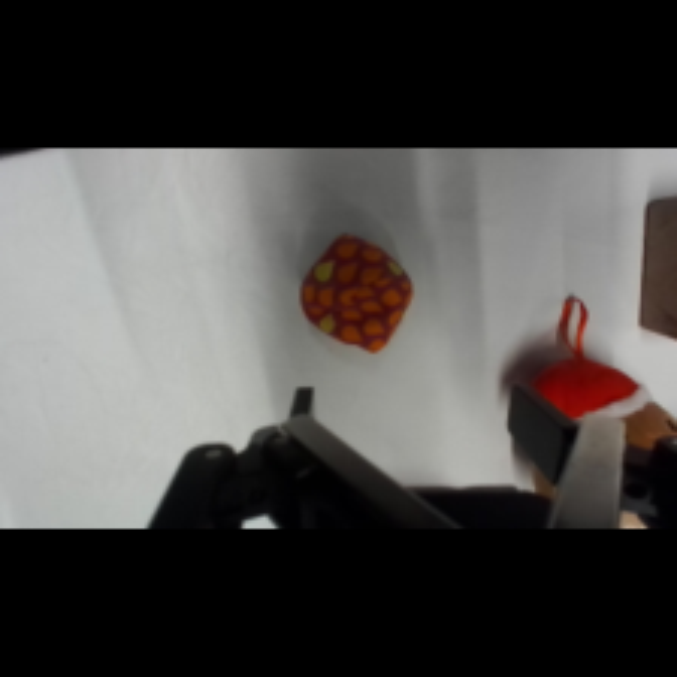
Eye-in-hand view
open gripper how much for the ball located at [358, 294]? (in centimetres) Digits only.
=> 6.0
